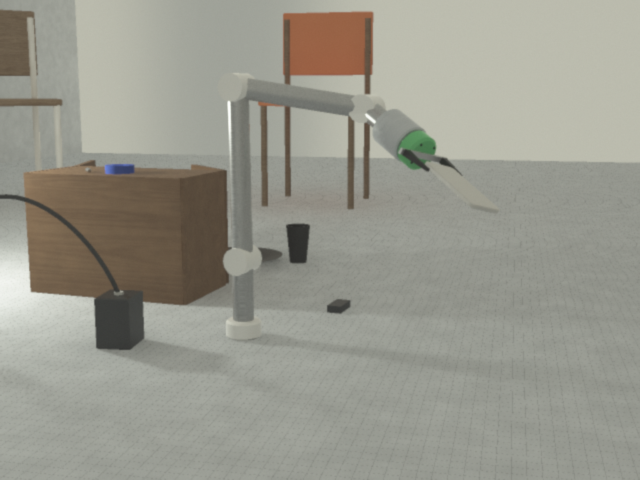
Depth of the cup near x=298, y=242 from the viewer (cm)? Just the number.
235
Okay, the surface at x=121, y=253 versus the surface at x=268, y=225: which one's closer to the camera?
surface at x=121, y=253
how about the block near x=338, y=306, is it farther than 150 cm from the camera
Yes.
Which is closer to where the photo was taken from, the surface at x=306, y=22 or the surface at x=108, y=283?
surface at x=108, y=283
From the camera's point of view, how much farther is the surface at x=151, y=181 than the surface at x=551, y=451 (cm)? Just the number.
75
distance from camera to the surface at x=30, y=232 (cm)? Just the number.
199
